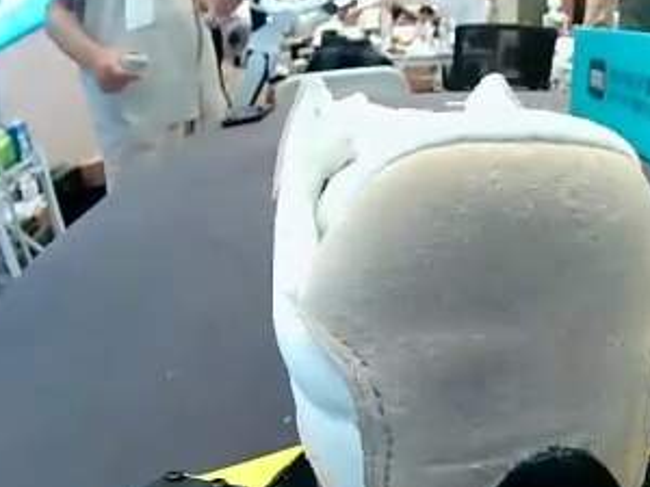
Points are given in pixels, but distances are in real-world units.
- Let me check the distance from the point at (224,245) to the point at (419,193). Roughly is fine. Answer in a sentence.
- The actual distance between the point at (224,245) and the point at (419,193) is close to 0.30 metres.
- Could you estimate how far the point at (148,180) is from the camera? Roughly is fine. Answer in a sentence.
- The depth of the point at (148,180) is 0.57 metres.
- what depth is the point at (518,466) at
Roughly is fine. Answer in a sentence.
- The photo places the point at (518,466) at a depth of 0.06 metres.
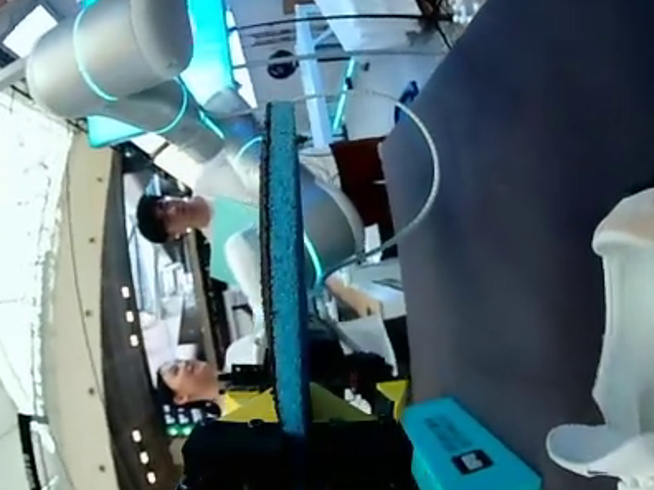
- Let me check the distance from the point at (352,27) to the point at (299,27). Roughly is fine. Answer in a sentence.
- The actual distance between the point at (352,27) and the point at (299,27) is close to 0.80 metres.
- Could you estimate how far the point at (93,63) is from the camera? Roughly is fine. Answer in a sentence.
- The depth of the point at (93,63) is 0.24 metres.
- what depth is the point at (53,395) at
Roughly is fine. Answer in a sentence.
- The photo places the point at (53,395) at a depth of 3.72 metres.
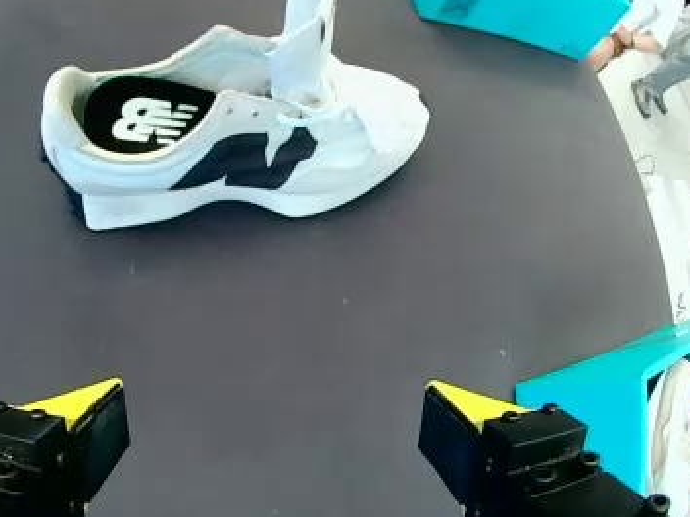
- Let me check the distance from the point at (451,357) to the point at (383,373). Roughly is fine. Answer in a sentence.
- The actual distance between the point at (451,357) and the point at (383,373) is close to 0.06 metres.
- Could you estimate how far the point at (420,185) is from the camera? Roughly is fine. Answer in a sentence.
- The depth of the point at (420,185) is 0.36 metres.
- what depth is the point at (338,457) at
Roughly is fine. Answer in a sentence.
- The photo places the point at (338,457) at a depth of 0.28 metres.
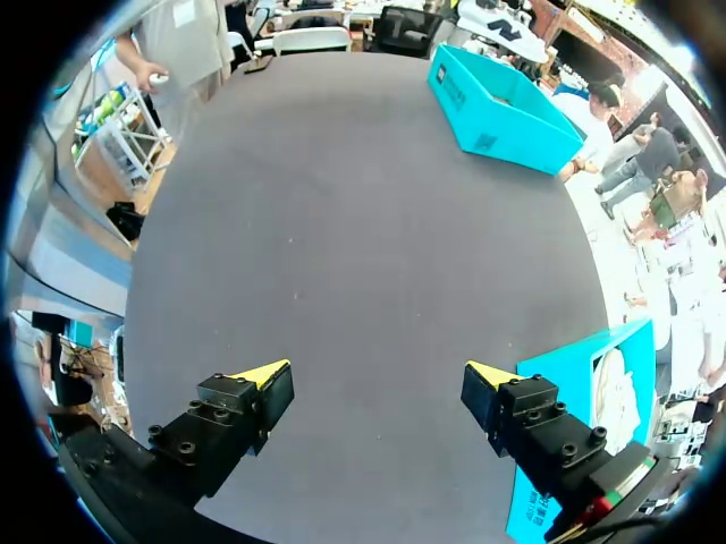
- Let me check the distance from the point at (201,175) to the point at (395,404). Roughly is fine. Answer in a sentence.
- The actual distance between the point at (201,175) and the point at (395,404) is close to 0.51 metres.
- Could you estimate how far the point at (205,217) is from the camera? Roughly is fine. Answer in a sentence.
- The depth of the point at (205,217) is 0.31 metres.
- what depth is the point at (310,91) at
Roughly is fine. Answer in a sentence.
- The photo places the point at (310,91) at a depth of 0.44 metres.
